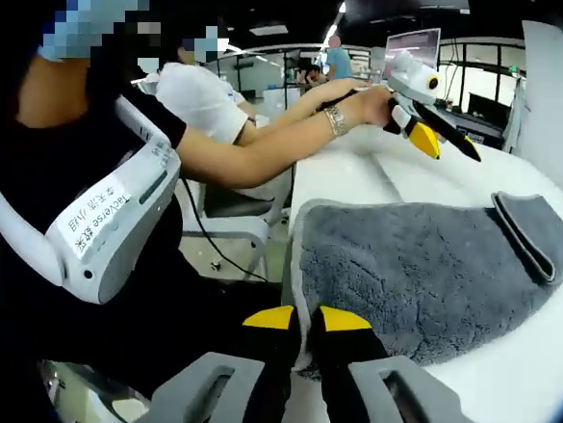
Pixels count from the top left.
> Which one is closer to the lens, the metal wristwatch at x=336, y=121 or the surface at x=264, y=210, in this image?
The metal wristwatch at x=336, y=121
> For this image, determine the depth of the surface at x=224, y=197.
Roughly 0.700 m
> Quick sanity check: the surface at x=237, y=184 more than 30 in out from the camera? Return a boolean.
False
